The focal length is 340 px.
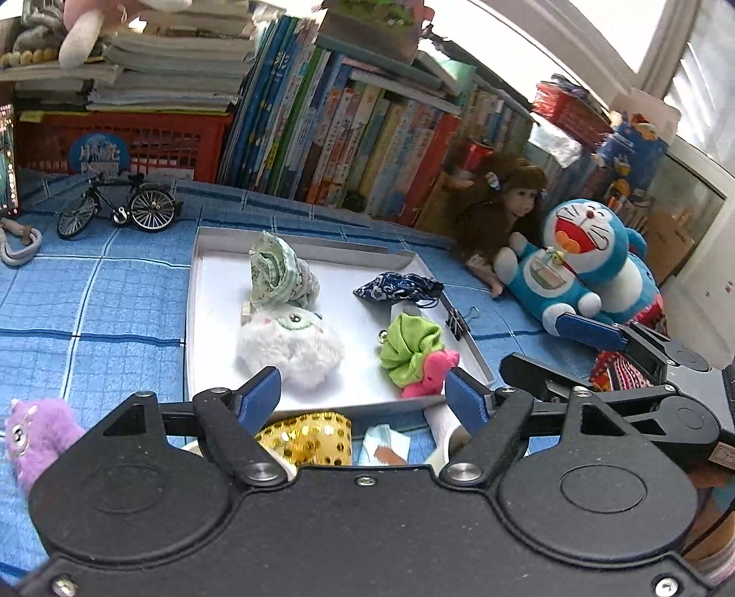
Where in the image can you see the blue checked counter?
(92, 299)

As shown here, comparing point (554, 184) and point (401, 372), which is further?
point (554, 184)

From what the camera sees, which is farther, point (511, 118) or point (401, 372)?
point (511, 118)

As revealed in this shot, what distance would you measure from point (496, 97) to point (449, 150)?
0.523 feet

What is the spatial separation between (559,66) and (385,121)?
1.848 ft

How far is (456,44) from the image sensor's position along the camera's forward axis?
0.490 m

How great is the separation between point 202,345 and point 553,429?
0.922 ft

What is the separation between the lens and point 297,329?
0.954 feet

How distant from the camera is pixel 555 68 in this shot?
65.4cm

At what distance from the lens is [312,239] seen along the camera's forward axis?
1.375 ft

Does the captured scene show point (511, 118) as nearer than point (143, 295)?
No

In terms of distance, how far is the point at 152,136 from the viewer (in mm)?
364

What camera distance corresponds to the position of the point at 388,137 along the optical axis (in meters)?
0.546

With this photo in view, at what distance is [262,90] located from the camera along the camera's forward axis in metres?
0.398

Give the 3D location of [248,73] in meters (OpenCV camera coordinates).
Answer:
(-0.155, -0.287, 0.370)

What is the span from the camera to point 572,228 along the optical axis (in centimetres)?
49.9

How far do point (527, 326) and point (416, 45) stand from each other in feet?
1.639

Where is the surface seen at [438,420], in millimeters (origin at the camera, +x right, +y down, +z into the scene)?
(68, 122, 301)
